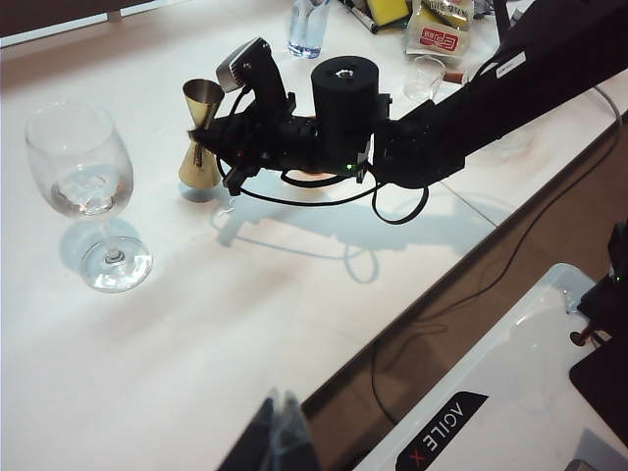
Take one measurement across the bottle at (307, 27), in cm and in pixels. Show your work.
Physical size ≈ 6.0 cm
Edge pixels: (289, 24), (323, 30)
Size in pixels = √((323 − 289)² + (30 − 24)²) = 35 px
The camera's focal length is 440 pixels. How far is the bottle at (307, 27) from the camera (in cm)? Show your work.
Distance = focal length × physical size ÷ size in pixels = 440 × 6.0 ÷ 35 = 75.4 cm
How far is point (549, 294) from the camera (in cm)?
59.7
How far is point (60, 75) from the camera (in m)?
0.684
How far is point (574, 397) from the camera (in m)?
0.516
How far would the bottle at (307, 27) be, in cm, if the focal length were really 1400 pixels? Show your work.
Distance = focal length × physical size ÷ size in pixels = 1400 × 6.0 ÷ 35 = 240.0 cm
